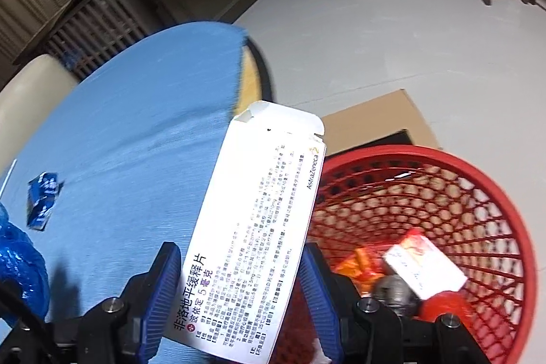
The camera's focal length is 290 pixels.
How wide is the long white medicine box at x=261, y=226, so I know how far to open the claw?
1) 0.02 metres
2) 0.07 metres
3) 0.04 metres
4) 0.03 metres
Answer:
3
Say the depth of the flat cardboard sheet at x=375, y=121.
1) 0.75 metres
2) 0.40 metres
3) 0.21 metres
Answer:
2
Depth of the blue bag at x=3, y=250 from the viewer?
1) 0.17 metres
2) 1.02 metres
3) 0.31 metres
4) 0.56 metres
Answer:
1
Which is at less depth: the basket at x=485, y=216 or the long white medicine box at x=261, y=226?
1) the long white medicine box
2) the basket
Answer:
1
